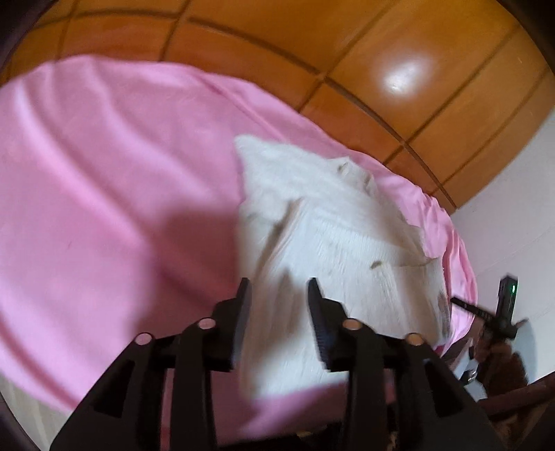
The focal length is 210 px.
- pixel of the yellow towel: Yellow towel not visible
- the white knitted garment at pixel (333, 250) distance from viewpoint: 10.3 inches
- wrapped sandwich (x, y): Not in this picture
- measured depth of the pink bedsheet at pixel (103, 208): 5.5 inches
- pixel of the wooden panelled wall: (416, 104)
